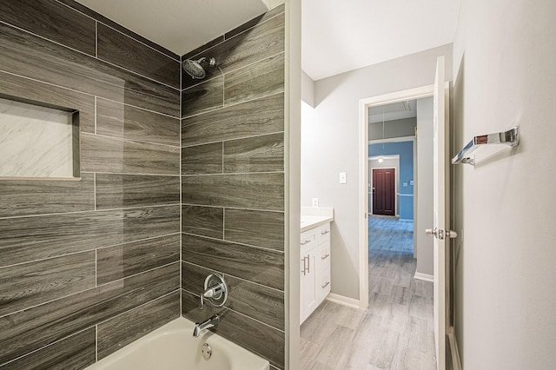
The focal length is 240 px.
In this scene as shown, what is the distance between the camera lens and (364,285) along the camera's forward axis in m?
2.50

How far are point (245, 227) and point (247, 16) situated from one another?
1.10m

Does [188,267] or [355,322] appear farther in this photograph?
[355,322]

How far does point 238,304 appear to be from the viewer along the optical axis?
1.29 metres

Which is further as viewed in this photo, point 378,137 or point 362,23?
point 378,137

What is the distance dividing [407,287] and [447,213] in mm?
1623

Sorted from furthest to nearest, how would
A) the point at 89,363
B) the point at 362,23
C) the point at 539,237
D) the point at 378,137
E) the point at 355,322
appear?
the point at 378,137
the point at 355,322
the point at 362,23
the point at 89,363
the point at 539,237

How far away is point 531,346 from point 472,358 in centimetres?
88

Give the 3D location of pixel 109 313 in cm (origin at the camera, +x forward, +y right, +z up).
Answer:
(120, -86, -65)

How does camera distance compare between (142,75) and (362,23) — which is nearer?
(142,75)

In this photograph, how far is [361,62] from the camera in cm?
242

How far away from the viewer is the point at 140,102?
4.40ft

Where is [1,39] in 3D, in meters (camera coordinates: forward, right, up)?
(0.91, -1.06, 0.56)

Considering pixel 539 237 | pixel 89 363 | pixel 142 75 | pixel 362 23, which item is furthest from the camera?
pixel 362 23

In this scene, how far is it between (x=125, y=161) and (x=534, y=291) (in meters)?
1.63

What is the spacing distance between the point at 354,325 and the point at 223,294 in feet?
4.88

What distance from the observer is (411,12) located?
1746 mm

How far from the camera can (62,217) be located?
1.06m

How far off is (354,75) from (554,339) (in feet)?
8.55

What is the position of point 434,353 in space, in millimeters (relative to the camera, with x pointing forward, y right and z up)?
(1807, 1199, -1285)

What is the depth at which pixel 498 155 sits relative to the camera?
2.60 feet

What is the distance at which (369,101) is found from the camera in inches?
97.5

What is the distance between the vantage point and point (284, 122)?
114 centimetres
